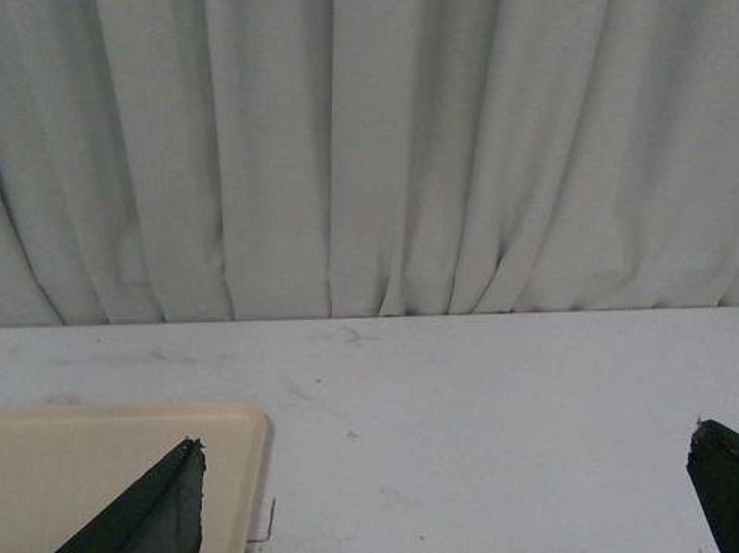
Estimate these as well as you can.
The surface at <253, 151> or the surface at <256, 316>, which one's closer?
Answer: surface at <253, 151>
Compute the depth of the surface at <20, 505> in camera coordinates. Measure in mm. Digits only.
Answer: 412
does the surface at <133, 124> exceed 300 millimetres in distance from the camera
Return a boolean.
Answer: True
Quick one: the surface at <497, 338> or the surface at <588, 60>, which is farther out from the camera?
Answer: surface at <497, 338>
